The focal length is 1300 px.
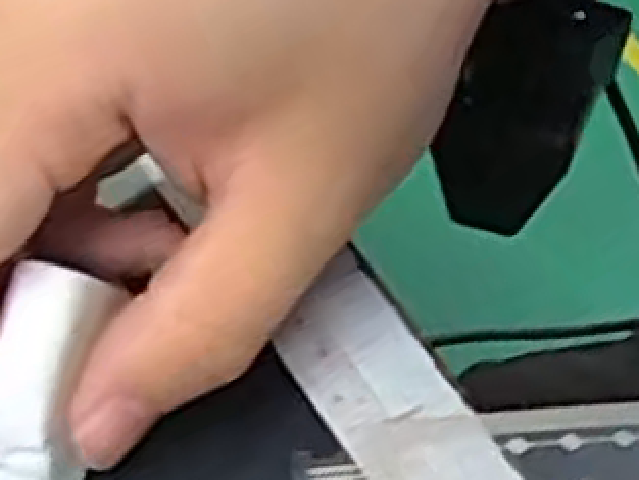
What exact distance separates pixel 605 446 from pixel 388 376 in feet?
0.135

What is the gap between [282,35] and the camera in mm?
209

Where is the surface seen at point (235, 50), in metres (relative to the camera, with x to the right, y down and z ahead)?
(-0.013, -0.030, 0.206)

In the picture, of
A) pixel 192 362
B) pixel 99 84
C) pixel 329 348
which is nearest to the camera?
pixel 99 84

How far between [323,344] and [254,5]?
69 millimetres

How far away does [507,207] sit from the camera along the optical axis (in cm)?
29.3

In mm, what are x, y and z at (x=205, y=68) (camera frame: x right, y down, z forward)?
(-18, -27, 205)

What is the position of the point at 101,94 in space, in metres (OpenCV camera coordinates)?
(-0.033, -0.022, 0.199)

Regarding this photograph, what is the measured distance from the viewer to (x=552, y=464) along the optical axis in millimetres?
225

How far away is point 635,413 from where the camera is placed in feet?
0.756

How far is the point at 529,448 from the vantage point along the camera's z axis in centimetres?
22.8

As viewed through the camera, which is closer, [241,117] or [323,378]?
[241,117]

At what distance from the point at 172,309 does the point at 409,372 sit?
4.8 cm

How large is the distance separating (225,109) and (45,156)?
0.029m

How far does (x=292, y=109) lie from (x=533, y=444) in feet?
0.240

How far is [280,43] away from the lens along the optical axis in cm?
20.9

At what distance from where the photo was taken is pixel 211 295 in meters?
0.217

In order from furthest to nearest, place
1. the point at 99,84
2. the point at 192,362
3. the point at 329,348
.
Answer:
the point at 329,348 > the point at 192,362 > the point at 99,84

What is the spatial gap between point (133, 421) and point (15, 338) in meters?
0.025

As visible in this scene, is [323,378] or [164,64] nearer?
[164,64]

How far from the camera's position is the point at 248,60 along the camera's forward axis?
20.7cm

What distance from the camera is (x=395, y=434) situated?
0.762ft

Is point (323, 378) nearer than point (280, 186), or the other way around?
point (280, 186)
